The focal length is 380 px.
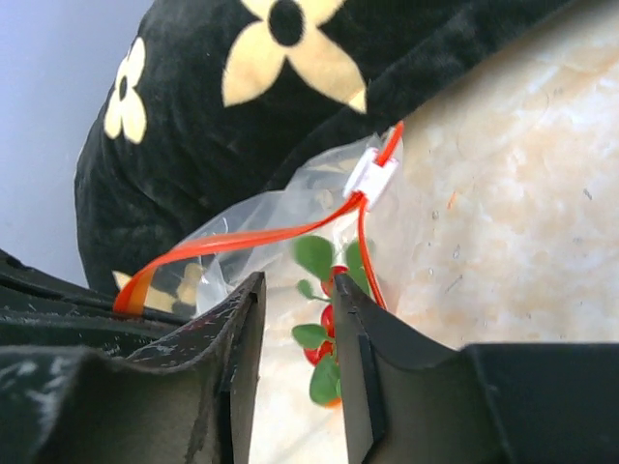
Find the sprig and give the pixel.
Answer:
(329, 338)

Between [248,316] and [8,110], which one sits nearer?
[248,316]

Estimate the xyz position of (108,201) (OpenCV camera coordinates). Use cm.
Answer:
(-22.2, -3.7, 41.7)

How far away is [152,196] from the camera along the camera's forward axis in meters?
0.395

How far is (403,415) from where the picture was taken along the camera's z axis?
0.057 metres

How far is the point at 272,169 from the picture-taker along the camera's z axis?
0.372 m

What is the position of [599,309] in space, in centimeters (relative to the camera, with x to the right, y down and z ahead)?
(16.6, 4.3, 21.5)

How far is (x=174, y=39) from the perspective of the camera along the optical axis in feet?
1.087

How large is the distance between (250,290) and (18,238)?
61.5 centimetres

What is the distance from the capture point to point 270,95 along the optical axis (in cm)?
32.0

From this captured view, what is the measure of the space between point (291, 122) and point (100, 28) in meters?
0.491

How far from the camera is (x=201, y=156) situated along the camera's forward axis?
0.363 m

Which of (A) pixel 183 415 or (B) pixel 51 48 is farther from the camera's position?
(B) pixel 51 48

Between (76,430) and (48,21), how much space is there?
74.1cm

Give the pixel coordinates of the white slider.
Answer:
(372, 174)

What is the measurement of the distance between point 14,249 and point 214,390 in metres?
0.659

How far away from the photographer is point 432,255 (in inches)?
11.96

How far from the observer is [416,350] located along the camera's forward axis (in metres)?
0.080

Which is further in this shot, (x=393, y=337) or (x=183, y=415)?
(x=393, y=337)
